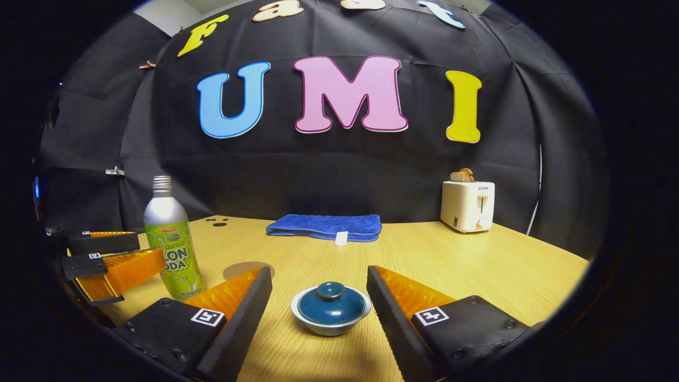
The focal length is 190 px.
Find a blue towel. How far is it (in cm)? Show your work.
Position in the image: (319, 227)
Edge pixels: (266, 227), (381, 228)
Span in pixels = sqrt((381 - 266)^2 + (228 - 227)^2) = 115 px
Actual span ≈ 37.4 cm
Depth = focal length * actual span / span in pixels = 190 * 37.4 / 115 = 61.8 cm
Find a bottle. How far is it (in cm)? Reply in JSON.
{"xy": [165, 219], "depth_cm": 17.4}
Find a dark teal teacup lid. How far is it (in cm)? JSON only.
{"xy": [330, 304], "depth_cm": 15.6}
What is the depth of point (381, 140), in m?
0.644
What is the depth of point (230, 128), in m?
0.704
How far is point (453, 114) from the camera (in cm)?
54.7
